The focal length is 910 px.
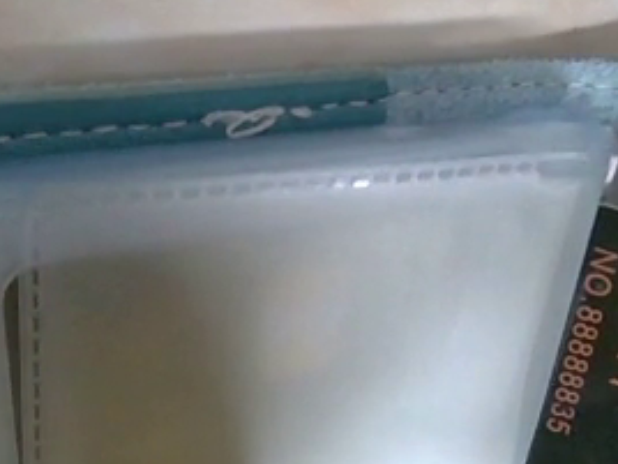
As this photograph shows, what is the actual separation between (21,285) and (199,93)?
22 millimetres

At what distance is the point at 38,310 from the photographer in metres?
0.07

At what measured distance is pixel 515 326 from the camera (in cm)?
9.7

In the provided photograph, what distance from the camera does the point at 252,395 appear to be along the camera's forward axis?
8.5cm

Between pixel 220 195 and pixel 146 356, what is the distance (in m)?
0.02

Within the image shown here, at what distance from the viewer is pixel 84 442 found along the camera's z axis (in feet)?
0.26

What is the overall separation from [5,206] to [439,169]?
0.125ft

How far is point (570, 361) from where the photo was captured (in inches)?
4.04

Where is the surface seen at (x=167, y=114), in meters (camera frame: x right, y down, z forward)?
(-0.012, -0.010, 0.075)

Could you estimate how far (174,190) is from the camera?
0.07m

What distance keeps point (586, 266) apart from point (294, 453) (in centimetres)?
3.7

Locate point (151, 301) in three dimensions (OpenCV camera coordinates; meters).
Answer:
(-0.013, 0.006, 0.076)

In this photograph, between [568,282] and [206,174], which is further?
[568,282]

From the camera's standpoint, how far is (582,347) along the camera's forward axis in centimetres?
10.2

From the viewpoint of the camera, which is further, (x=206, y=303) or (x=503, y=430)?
(x=503, y=430)

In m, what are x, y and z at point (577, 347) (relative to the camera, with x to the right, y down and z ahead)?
(0.029, 0.013, 0.102)

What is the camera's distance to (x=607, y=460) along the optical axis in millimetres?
106

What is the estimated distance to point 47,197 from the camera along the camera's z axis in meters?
0.07

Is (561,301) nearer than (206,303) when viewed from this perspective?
No
